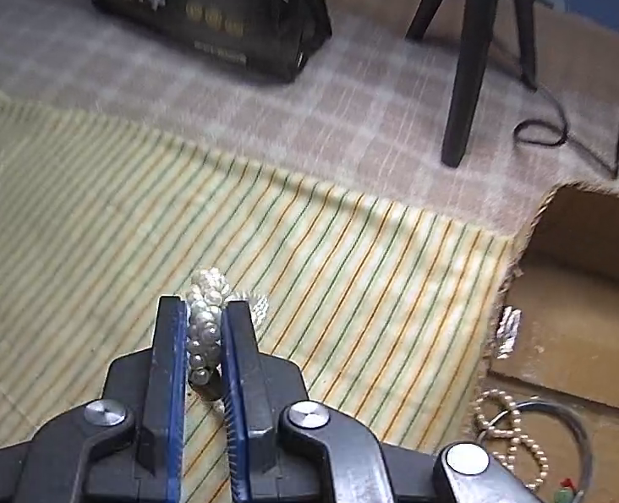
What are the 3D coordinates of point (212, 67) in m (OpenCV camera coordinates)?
(-0.072, -0.142, 0.378)

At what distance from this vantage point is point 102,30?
403 mm

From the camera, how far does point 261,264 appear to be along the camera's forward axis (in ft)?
0.967

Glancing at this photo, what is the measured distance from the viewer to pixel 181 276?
290 mm

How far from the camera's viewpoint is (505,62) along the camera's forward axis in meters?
0.386

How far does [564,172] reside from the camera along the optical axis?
0.331m

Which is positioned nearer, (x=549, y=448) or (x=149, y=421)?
(x=149, y=421)

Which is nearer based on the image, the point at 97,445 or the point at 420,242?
the point at 97,445

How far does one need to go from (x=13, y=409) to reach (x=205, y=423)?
0.356 ft

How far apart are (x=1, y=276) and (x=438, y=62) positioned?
35.4 cm

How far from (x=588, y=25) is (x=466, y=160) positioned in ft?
0.765

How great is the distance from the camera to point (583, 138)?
0.345 m

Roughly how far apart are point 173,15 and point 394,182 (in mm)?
211

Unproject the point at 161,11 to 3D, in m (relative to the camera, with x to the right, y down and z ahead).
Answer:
(-0.112, -0.189, 0.366)

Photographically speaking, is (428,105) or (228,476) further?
(428,105)

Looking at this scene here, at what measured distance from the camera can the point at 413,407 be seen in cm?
25.5

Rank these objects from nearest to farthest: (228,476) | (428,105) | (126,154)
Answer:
1. (228,476)
2. (126,154)
3. (428,105)

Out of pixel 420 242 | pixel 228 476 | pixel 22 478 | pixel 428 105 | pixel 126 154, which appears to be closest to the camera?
pixel 22 478

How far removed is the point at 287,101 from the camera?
36.0 cm

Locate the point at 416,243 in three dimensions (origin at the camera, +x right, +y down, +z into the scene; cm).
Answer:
(6.2, -0.4, 29.7)

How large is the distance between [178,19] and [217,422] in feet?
0.957

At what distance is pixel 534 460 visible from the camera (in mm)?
235

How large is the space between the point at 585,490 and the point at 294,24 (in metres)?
0.344
